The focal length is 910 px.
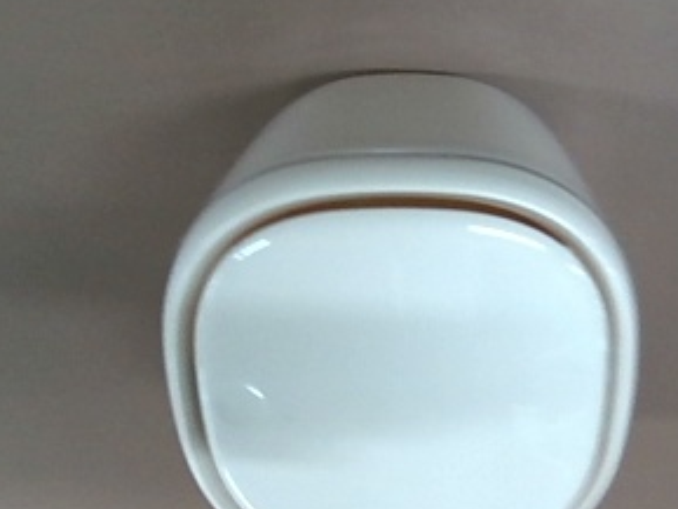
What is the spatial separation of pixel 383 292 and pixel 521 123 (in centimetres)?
10.1

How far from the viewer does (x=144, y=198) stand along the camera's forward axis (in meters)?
0.39

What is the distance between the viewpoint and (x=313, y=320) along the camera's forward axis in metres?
0.24

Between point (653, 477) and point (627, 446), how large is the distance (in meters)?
0.02

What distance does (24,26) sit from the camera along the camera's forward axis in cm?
36.2

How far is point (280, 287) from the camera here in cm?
24.0

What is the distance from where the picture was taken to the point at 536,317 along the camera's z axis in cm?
23.5

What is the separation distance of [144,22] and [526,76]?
0.472 feet

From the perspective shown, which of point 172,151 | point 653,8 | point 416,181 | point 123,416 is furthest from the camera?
point 123,416

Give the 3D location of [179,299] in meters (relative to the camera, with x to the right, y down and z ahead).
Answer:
(-0.042, 0.012, 0.248)

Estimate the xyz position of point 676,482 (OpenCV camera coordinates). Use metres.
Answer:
(0.164, 0.110, 0.415)

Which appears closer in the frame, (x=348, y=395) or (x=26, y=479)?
(x=348, y=395)

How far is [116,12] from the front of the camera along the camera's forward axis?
35.6 cm

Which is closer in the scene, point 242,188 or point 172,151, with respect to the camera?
point 242,188

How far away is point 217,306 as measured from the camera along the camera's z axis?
245 millimetres

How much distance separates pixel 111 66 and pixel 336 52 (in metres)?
0.09

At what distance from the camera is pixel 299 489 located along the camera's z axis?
0.26m

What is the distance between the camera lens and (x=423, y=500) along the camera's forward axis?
26.2 cm

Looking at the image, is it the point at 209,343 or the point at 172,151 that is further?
the point at 172,151

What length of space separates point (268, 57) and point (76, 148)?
8.7 cm

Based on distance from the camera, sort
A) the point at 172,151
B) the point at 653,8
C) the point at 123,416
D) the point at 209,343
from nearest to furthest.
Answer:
the point at 209,343
the point at 653,8
the point at 172,151
the point at 123,416

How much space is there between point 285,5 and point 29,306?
0.568 feet

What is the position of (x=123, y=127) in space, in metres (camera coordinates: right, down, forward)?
(-0.083, -0.048, 0.374)
